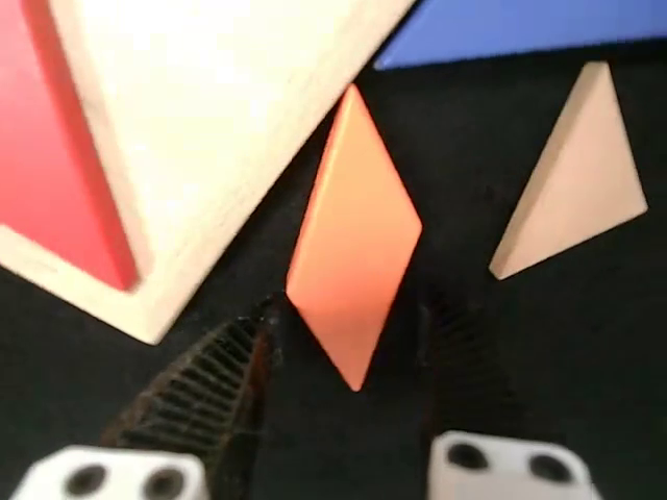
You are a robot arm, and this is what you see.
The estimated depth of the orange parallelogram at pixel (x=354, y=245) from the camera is 11.1 cm.
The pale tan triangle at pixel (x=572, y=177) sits 10.8 cm from the camera.
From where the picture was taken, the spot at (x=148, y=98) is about 10.0 cm away.
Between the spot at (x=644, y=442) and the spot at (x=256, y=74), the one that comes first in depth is the spot at (x=256, y=74).
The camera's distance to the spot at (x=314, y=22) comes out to 9.4 cm.
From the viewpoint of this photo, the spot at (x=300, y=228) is 11.5 cm away.
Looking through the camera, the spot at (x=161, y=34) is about 9.5 cm away.
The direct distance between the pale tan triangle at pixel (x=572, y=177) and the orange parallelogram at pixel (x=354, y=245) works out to 5.2 cm.
